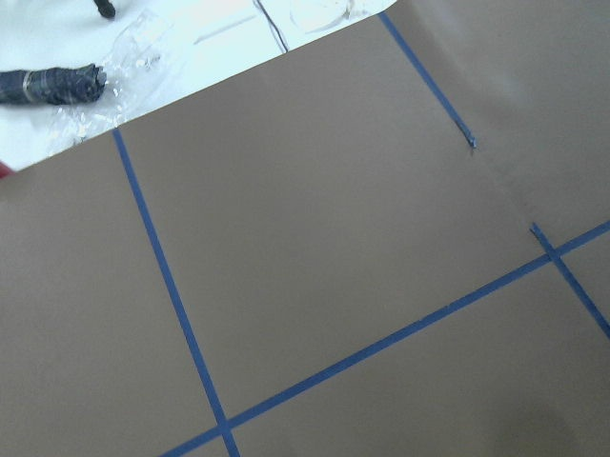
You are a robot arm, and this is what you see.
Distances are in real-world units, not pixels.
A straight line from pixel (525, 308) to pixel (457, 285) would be 7.4 cm long.
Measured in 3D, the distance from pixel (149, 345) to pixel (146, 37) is 51.1 cm.
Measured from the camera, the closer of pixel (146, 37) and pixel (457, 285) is pixel (457, 285).
